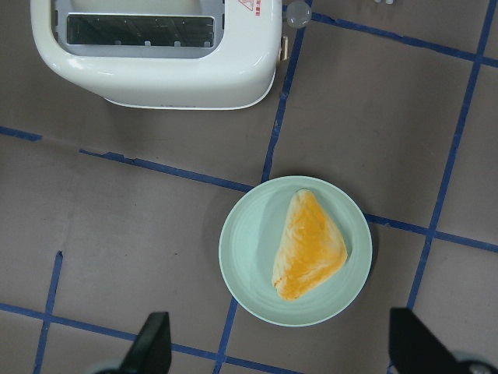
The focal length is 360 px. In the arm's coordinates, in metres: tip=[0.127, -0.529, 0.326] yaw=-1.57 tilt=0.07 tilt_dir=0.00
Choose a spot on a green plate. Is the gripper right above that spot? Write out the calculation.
Green plate: pixel (249, 266)
Spot straight below the gripper: (260, 225)
Offset right in the picture ≈ -0.016 m
Offset up in the picture ≈ -0.055 m
Picture right, in the arm's axes = (cos(yaw), sin(yaw)) = (cos(-1.57), sin(-1.57)) = (0.001, -1.000)
Picture up, in the arm's axes = (-sin(yaw), cos(yaw)) = (1.000, 0.001)
Move = offset right × picture right + offset up × picture up = -0.016 × (0.001, -1.000) + (-0.055) × (1.000, 0.001) = (-0.055, 0.016) m
Target = tip + move = (0.127, -0.529) + (-0.055, 0.016) = (0.072, -0.513) m
Distance to move = √((-0.055)² + 0.016²) = 0.057 m
Lined up (within 0.02 m)? 0.057 ≥ 0.02, so no
